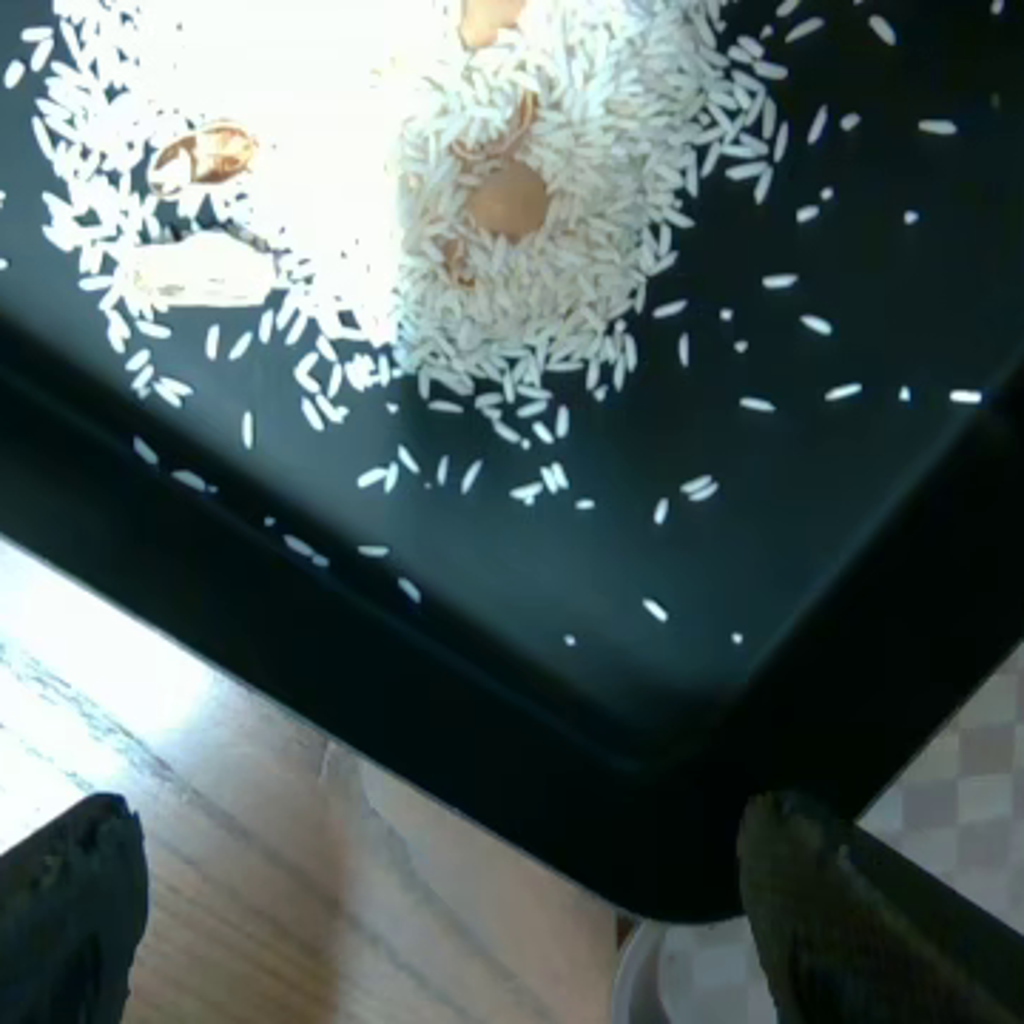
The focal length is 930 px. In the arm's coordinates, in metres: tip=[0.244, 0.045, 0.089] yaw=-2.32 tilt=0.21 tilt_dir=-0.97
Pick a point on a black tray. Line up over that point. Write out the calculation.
Black tray: at (925, 510)
Going straight down, the gripper lands at: (409, 555)
Error right in the image ≈ 0.106 m
Error up in the image ≈ 0.011 m
Image right, in the arm's axes = (cos(yaw), sin(yaw)) = (cos(-2.32), sin(-2.32)) = (-0.681, -0.732)
Image up, in the arm's axes = (-sin(yaw), cos(yaw)) = (0.732, -0.681)
Move = error right * image right + error up * image up = 0.106 * (-0.681, -0.732) + 0.011 * (0.732, -0.681) = (-0.064, -0.085) m
New position = tip + move = (0.244, 0.045) + (-0.064, -0.085) = (0.180, -0.040) m
Distance to move = sqrt((-0.064)^2 + (-0.085)^2) = 0.106 m
Already lined up (within 0.02 m)? 0.106 >= 0.02, so no
